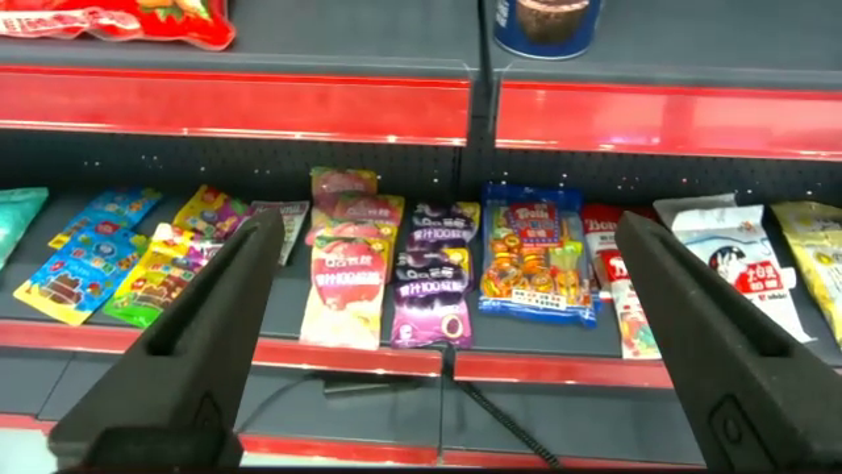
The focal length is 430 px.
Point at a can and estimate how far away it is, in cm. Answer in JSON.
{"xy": [545, 28], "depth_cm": 25.5}
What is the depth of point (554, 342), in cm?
58.7
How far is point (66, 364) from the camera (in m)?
0.965
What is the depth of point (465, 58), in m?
0.269
